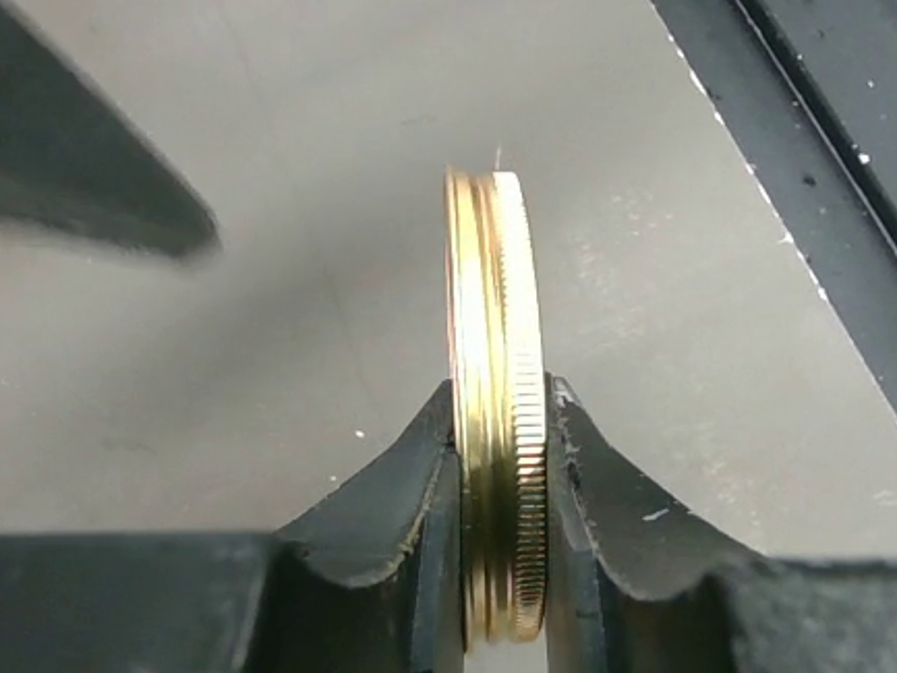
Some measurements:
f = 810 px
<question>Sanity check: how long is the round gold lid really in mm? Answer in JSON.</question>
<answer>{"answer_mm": 68}</answer>
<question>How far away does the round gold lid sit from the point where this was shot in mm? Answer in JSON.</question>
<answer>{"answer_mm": 108}</answer>
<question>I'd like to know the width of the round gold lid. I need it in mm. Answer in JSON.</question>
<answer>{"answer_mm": 12}</answer>
